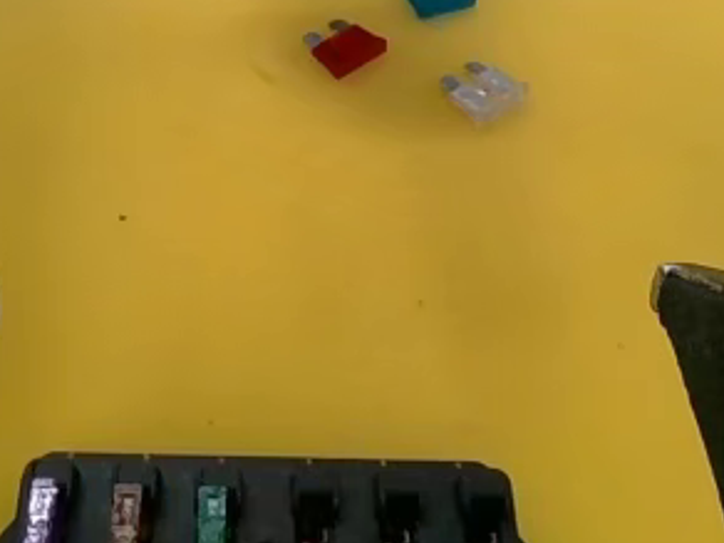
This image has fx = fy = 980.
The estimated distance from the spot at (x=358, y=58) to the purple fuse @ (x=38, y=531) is 15.6 centimeters.
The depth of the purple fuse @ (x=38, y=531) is 16.1 centimeters.
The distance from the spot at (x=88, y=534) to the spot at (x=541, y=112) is 16.4 centimeters.
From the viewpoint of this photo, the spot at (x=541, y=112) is 26.7 centimeters away.
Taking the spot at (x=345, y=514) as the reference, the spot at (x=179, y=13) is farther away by 9.6 centimeters.
